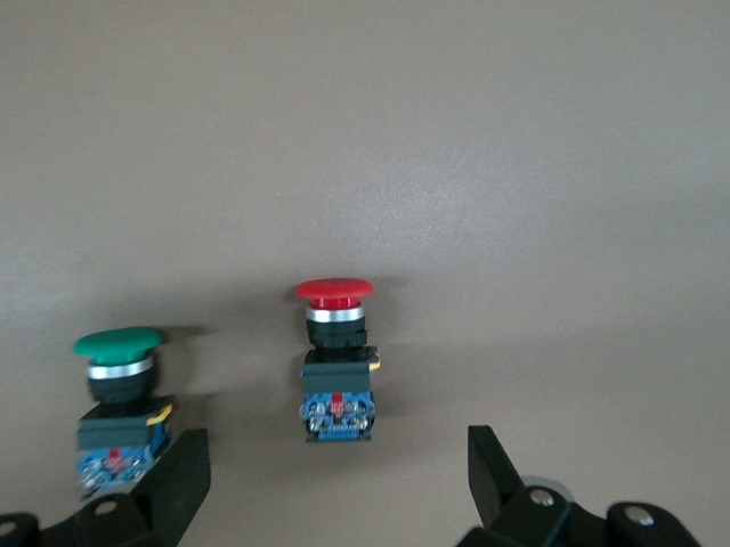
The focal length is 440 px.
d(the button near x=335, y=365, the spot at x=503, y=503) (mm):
119
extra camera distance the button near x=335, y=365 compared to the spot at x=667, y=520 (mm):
125
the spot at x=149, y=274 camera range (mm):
241
